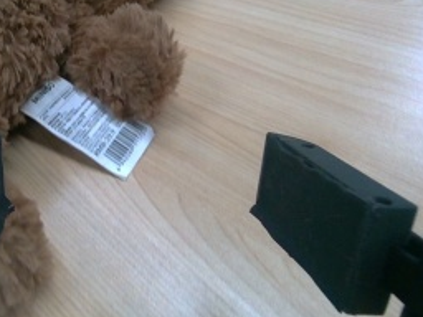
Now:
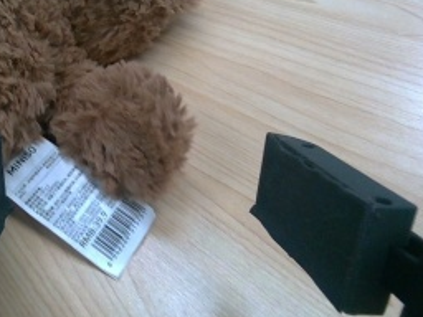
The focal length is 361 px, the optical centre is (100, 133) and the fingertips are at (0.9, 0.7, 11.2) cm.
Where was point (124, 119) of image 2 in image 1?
[129, 47]
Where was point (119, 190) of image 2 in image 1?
[125, 113]
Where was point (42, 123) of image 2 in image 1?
[59, 63]
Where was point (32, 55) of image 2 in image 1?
[53, 4]
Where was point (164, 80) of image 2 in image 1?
[160, 17]
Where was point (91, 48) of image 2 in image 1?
[97, 7]
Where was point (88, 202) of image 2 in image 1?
[99, 123]
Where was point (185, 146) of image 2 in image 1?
[178, 67]
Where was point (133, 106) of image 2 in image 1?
[136, 36]
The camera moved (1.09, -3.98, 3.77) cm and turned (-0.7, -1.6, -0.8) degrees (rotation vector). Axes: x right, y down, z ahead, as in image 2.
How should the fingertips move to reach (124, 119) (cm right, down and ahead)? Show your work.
In image 1: (129, 47)
Lens distortion: small
Without the rotation = (129, 47) rotated by (0.7, 1.6, 0.8) degrees = (141, 43)
Shift in y = 43 - 119 = -76 px
Pixels from centre = 43 - 133 = -90 px
Depth = (focal length * move down - pixels from centre * move ahead) / shift = (361 * (-3.98) - (-90) * 3.77) / (-76) = (-1436.78 - (-339.3)) / (-76) = -1097.48 / (-76) = 14.4 cm
Right of the camera = (x - centre x) * depth / focal length = (124 - 100) * 14.4 / 361 = 1.0 cm
Down from the camera = (y - centre y) * depth / focal length = (119 - 133) * 14.4 / 361 = -0.6 cm
From the fingertips = (right, down, depth) - fingertips = (1.0, -0.6, 14.4) - (0.9, 0.7, 11.2) = (0.1, -1.3, 3.2) cm
Is that point where the fingertips would close? no
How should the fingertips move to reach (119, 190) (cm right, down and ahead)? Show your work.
In image 1: (125, 113)
Lens distortion: small
Without the rotation = (125, 113) rotated by (0.7, 1.6, 0.8) degrees = (135, 109)
Shift in y = 109 - 190 = -81 px
Pixels from centre = 109 - 133 = -24 px
Depth = (focal length * move down - pixels from centre * move ahead) / shift = (361 * (-3.98) - (-24) * 3.77) / (-81) = (-1436.78 - (-90.48)) / (-81) = -1346.3 / (-81) = 16.6 cm
Right of the camera = (x - centre x) * depth / focal length = (119 - 100) * 16.6 / 361 = 0.9 cm
Down from the camera = (y - centre y) * depth / focal length = (190 - 133) * 16.6 / 361 = 2.6 cm
From the fingertips = (right, down, depth) - fingertips = (0.9, 2.6, 16.6) - (0.9, 0.7, 11.2) = (0.0, 1.9, 5.4) cm
Is that point where the fingertips would close? no
